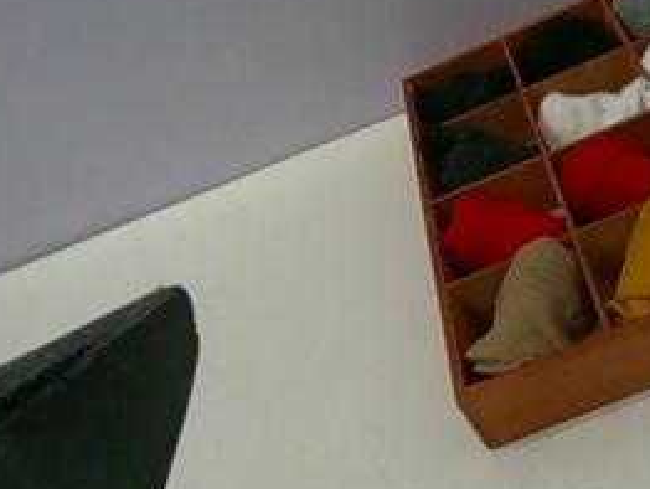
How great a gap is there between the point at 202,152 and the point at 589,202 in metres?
0.387

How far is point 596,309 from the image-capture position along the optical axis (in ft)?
1.780

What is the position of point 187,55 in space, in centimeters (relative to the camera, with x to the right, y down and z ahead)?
(-10.8, -15.2, 80.8)

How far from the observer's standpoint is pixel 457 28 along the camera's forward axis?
783 mm

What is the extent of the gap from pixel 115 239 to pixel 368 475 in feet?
1.380

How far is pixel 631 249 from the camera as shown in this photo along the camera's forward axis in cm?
54.0

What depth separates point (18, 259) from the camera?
95.6 cm

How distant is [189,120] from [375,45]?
17.2 cm

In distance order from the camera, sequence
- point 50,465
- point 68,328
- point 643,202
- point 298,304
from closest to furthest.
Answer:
point 50,465 < point 643,202 < point 298,304 < point 68,328

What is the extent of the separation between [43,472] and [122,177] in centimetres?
79.5

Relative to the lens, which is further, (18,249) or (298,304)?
(18,249)

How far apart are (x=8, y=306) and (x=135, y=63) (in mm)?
258

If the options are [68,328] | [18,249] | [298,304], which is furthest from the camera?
[18,249]

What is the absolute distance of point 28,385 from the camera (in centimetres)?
11.1

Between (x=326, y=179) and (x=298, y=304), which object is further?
(x=326, y=179)

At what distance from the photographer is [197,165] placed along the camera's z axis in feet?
2.881

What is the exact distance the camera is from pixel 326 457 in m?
0.605

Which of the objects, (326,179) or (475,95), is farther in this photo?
(326,179)

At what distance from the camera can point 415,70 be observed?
80.9 centimetres

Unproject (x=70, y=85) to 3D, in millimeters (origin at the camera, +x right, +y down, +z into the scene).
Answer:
(-202, -130, 831)

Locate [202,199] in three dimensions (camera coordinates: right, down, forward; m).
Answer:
(-0.104, -0.040, 0.892)

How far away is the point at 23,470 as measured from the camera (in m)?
0.107

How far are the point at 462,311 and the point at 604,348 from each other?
10.6 cm
